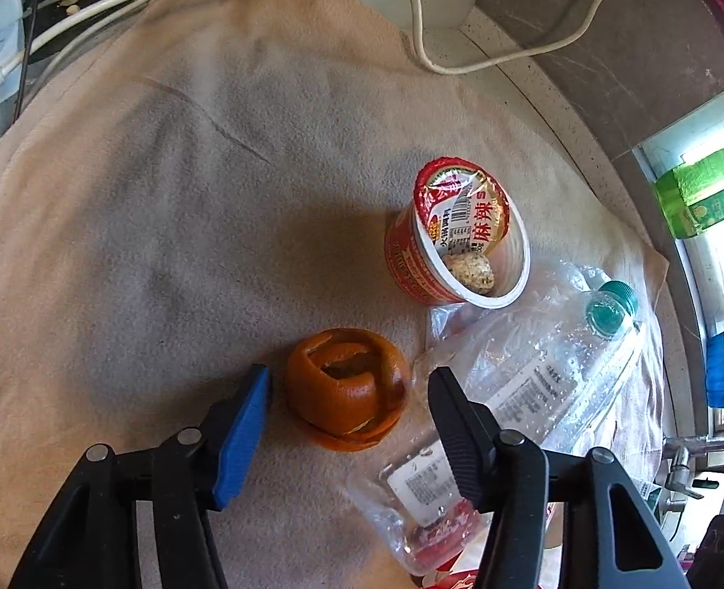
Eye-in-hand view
Of the orange peel at (347, 395) and the point at (433, 139), the shallower in depth is the orange peel at (347, 395).
Depth-wise, of the point at (508, 474) and the point at (393, 394), the nearer is the point at (508, 474).
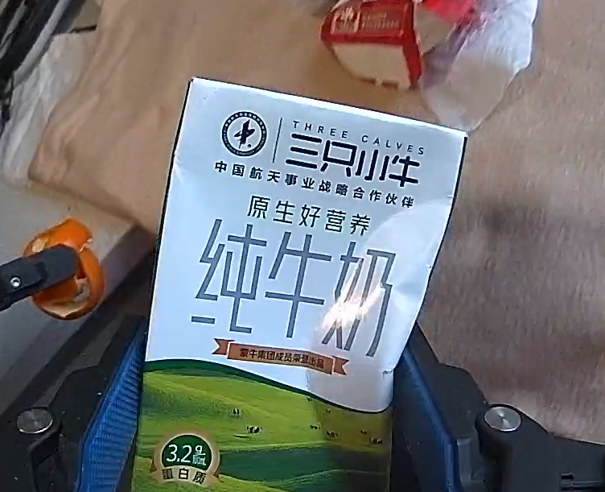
Of the point at (354, 150) and the point at (59, 430), the shallower in depth is the point at (59, 430).
Depth-wise, of the point at (572, 267) and the point at (264, 445), the nearer is the point at (264, 445).
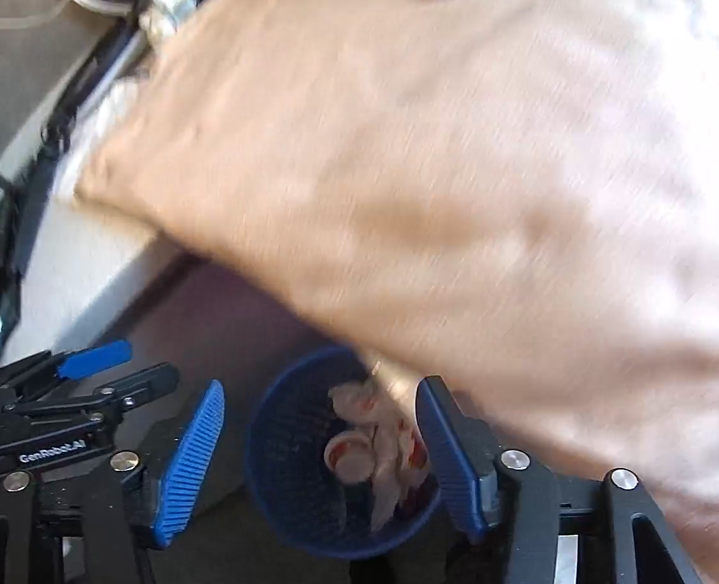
Of the tan cloth at (487, 176) and the point at (291, 371), the shallower in depth is the tan cloth at (487, 176).
Depth-wise, of the point at (256, 485) and the point at (402, 240), the nearer is the point at (402, 240).
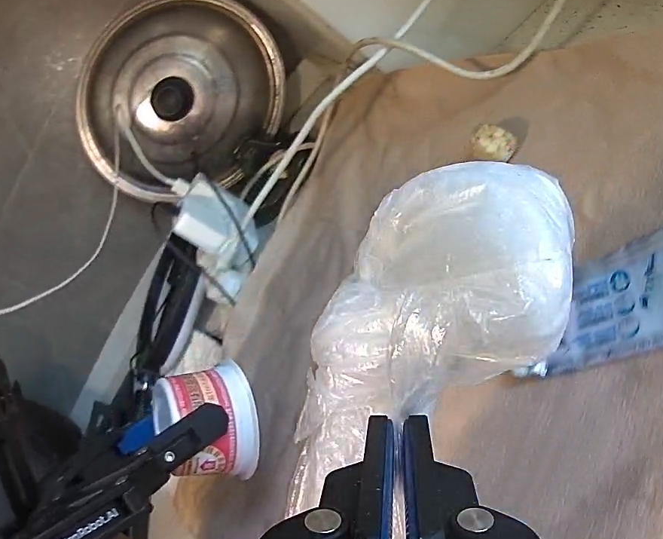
Of the point at (157, 292) and the pot lid at (179, 98), the shallower in depth is the pot lid at (179, 98).
Depth-wise, of the point at (603, 421) and the small crumpled ball at (496, 139), the nearer is the point at (603, 421).
